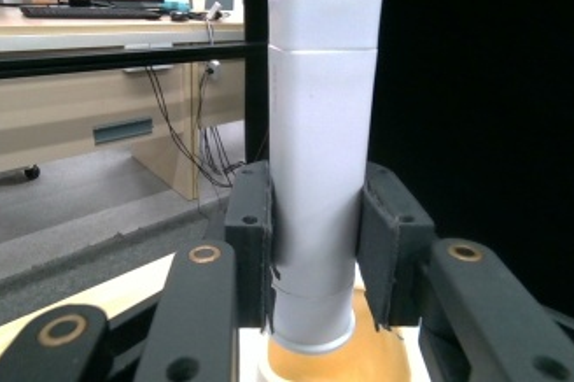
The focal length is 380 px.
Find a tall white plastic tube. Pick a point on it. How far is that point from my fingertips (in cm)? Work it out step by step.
Where the fingertips would meet: pixel (304, 197), depth: about 11.4 cm
Tall white plastic tube: pixel (324, 14), depth: about 7.5 cm
Forward = object depth - fingertip depth = 7.5 - 11.4 = -3.9 cm
Right of the fingertips: about 0.1 cm
Down from the fingertips: about -3.9 cm
Straight-line distance = sqrt(forward^2 + right^2 + down^2) = sqrt((-3.9)^2 + 0.1^2 + (-3.9)^2) = 5.5 cm
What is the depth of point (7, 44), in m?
0.944
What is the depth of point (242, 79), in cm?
160.2
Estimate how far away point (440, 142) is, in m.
0.864
